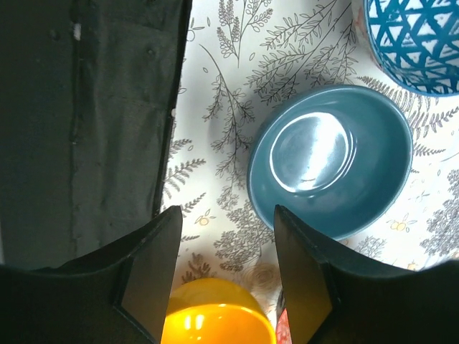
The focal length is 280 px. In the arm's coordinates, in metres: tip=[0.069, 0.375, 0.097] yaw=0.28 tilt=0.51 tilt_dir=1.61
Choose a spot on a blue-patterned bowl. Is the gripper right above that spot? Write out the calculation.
Blue-patterned bowl: pixel (410, 36)
Going straight down, the gripper lands at: (214, 161)
Gap right in the picture ≈ 0.133 m
Gap up in the picture ≈ 0.091 m
Picture right, in the arm's axes = (cos(yaw), sin(yaw)) = (cos(0.28), sin(0.28)) = (0.961, 0.276)
Picture up, in the arm's axes = (-sin(yaw), cos(yaw)) = (-0.276, 0.961)
Move = gap right × picture right + gap up × picture up = 0.133 × (0.961, 0.276) + 0.091 × (-0.276, 0.961) = (0.103, 0.124) m
New position = tip + move = (0.069, 0.375) + (0.103, 0.124) = (0.172, 0.499) m
Length of the move = √(0.103² + 0.124²) = 0.161 m
Lined up (within 0.02 m)? 0.161 ≥ 0.02, so no
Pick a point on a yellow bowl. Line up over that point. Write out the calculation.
Yellow bowl: pixel (225, 320)
Going straight down, the gripper lands at: (214, 161)
Gap right in the picture ≈ 0.006 m
Gap up in the picture ≈ -0.160 m
Picture right, in the arm's axes = (cos(yaw), sin(yaw)) = (cos(0.28), sin(0.28)) = (0.961, 0.276)
Picture up, in the arm's axes = (-sin(yaw), cos(yaw)) = (-0.276, 0.961)
Move = gap right × picture right + gap up × picture up = 0.006 × (0.961, 0.276) + (-0.160) × (-0.276, 0.961) = (0.050, -0.152) m
New position = tip + move = (0.069, 0.375) + (0.050, -0.152) = (0.119, 0.223) m
Length of the move = √(0.050² + (-0.152)²) = 0.160 m
Lined up before the move (within 0.02 m)? 0.160 ≥ 0.02, so no
